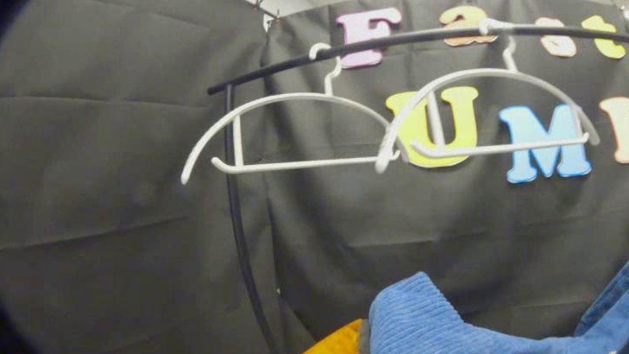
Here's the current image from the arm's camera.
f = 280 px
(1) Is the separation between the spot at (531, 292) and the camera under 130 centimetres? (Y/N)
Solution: Y
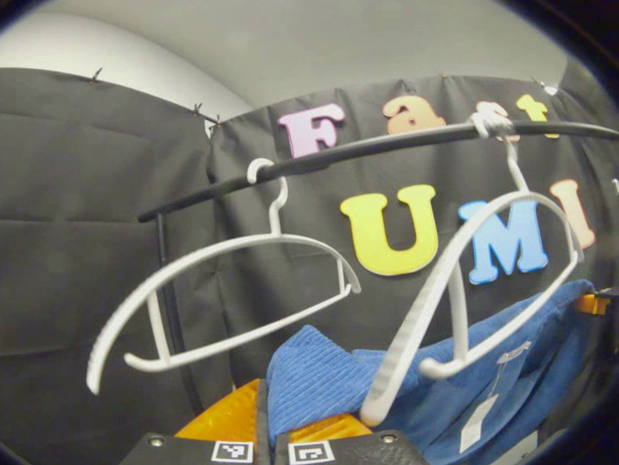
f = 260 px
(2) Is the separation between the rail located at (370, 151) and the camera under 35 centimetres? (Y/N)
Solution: Y
